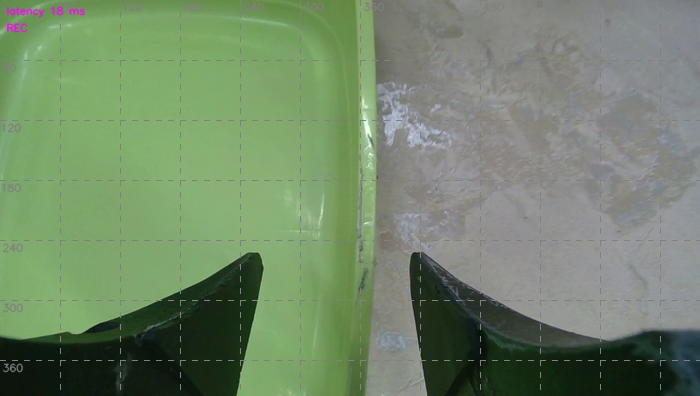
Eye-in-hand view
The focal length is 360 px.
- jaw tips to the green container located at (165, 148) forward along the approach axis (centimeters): 11
